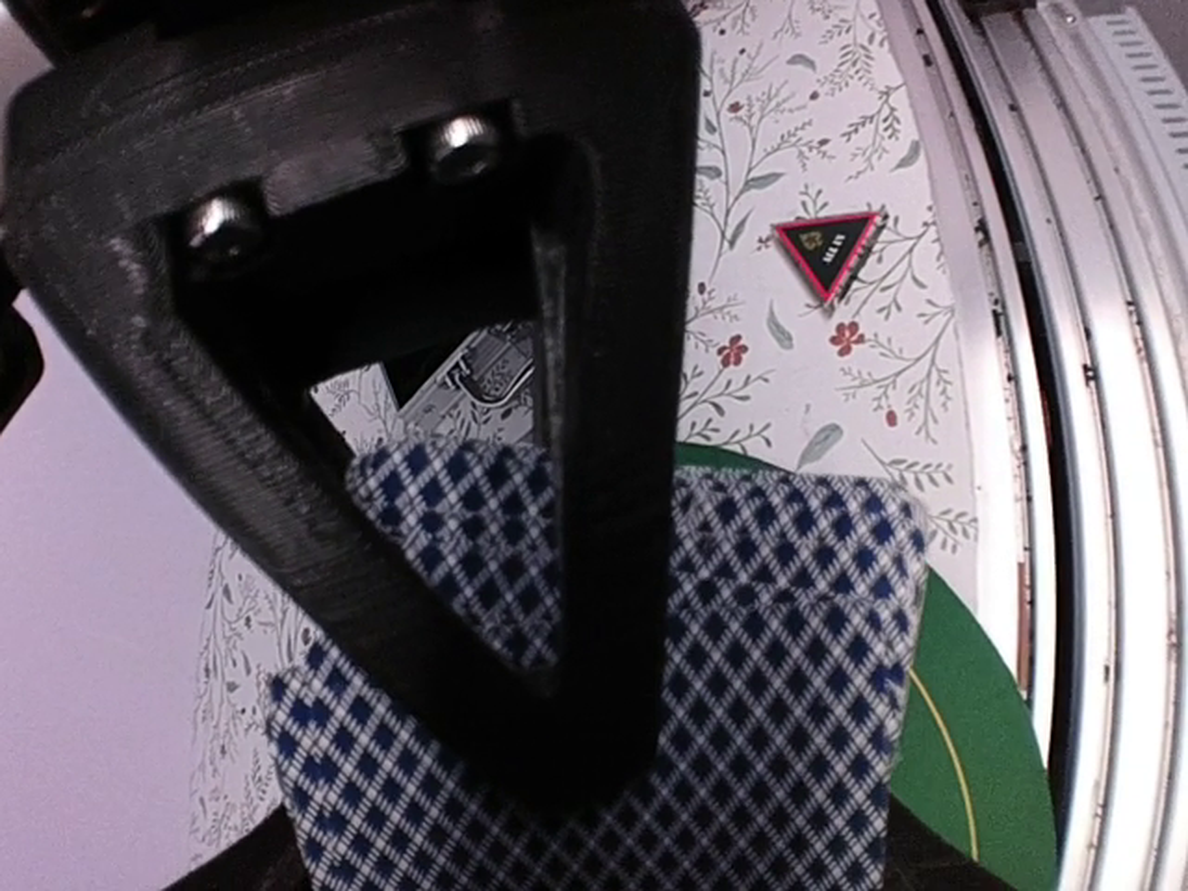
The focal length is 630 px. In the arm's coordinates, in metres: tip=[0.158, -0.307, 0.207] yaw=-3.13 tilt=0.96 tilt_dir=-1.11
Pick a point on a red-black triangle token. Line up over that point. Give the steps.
Red-black triangle token: at (830, 245)
Going straight down, the gripper lands at: (831, 696)
Gap right in the picture: about 0.032 m
Gap up in the picture: about 0.220 m
Picture right, in the arm's axes = (cos(yaw), sin(yaw)) = (cos(-3.13), sin(-3.13)) = (-1.000, -0.012)
Picture up, in the arm's axes = (-sin(yaw), cos(yaw)) = (0.012, -1.000)
Move = gap right * picture right + gap up * picture up = 0.032 * (-1.000, -0.012) + 0.220 * (0.012, -1.000) = (-0.029, -0.220) m
Target = tip + move = (0.158, -0.307) + (-0.029, -0.220) = (0.129, -0.527) m
Distance to move = sqrt((-0.029)^2 + (-0.220)^2) = 0.222 m
Lined up to begin with (within 0.02 m)? 0.222 >= 0.02, so no
